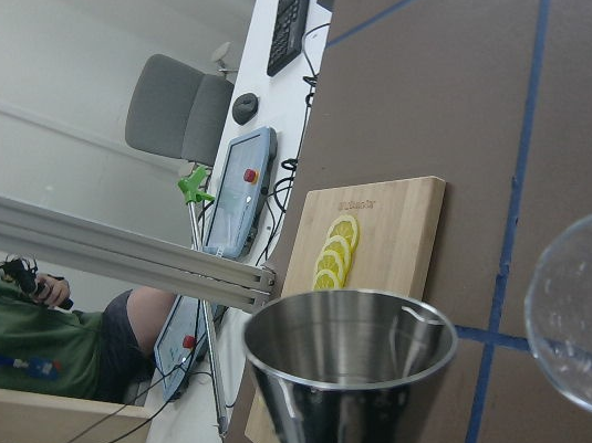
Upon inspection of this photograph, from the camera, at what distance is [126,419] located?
1242mm

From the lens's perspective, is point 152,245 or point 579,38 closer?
point 579,38

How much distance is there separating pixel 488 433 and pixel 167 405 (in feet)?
3.197

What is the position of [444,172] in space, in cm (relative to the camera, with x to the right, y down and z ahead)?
(14.8, -4.9, 51.4)

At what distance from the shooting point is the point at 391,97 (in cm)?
63.3

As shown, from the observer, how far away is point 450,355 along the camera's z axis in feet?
0.612

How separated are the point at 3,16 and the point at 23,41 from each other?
13.2cm

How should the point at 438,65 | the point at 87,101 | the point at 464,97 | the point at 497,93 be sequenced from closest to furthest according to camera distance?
1. the point at 497,93
2. the point at 464,97
3. the point at 438,65
4. the point at 87,101

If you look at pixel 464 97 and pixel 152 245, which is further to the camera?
pixel 152 245

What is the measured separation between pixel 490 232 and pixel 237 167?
2.799 feet

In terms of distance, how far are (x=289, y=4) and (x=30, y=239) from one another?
939mm

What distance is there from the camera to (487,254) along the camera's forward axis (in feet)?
1.440

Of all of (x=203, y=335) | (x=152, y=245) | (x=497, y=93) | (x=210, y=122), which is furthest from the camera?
(x=210, y=122)

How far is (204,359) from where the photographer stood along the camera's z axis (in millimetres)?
1111

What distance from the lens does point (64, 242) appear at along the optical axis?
1.960ft

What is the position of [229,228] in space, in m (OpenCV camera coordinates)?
(-0.149, 0.015, 1.157)

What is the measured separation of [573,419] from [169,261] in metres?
0.479

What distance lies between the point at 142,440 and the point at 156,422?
7.0 cm

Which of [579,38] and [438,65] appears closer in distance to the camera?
[579,38]

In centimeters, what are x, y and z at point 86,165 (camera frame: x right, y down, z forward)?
(-100.2, -27.0, 249.0)

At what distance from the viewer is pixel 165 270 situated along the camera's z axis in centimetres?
65.5

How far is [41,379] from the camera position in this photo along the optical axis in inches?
56.54

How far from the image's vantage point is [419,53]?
1.991 ft
